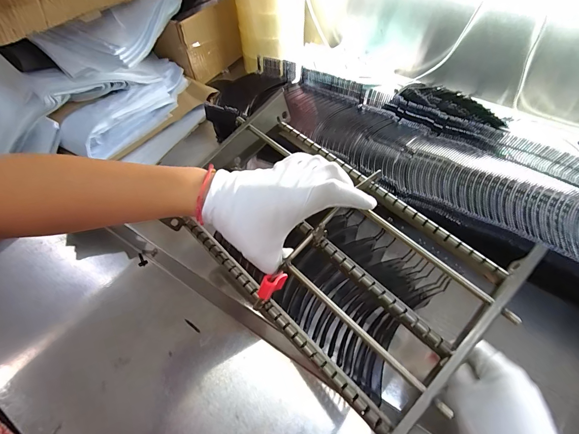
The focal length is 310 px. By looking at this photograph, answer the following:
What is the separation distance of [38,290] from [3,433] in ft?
1.477

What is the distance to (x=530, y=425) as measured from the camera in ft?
0.697

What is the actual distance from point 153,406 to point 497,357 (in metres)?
0.470

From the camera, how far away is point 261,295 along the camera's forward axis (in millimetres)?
287

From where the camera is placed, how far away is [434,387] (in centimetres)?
22.4

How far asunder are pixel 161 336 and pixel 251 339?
0.501 ft

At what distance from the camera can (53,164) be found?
257 millimetres

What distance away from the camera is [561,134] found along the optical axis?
1.876 ft

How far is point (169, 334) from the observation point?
20.54 inches

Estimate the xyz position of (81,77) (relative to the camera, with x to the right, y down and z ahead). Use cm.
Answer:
(-32.5, -21.9, 48.4)

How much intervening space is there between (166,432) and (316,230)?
404 mm

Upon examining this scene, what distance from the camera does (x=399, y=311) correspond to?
0.292 metres

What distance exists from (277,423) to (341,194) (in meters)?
0.372

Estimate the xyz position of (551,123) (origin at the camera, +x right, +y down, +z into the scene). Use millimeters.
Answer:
(503, -180, 592)

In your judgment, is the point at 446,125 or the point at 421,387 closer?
the point at 421,387

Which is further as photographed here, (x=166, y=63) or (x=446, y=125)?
(x=166, y=63)

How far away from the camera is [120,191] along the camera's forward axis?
25.7cm

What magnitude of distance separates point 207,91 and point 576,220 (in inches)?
24.97

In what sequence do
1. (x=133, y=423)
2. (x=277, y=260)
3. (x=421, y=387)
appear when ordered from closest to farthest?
1. (x=421, y=387)
2. (x=277, y=260)
3. (x=133, y=423)

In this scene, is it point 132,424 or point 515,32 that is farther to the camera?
point 515,32

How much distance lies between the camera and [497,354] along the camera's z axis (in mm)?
262

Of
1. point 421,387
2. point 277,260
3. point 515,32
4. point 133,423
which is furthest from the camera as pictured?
point 515,32

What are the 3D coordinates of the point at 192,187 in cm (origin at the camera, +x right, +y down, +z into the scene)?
(-8.3, -2.5, 26.5)
